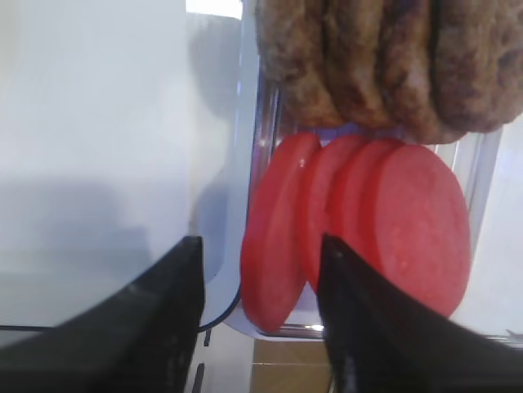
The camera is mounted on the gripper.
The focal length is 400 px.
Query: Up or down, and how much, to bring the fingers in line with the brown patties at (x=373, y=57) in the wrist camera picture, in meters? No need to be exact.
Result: 0.06 m up.
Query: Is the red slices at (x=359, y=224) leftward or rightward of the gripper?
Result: Right.
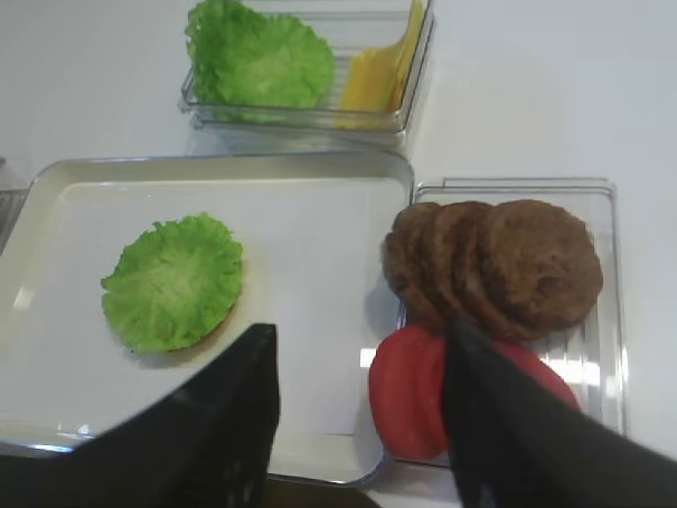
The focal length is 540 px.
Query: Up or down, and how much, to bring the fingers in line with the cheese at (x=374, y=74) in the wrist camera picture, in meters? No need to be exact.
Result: 0.04 m up.
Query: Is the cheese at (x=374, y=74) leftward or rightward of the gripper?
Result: Right.
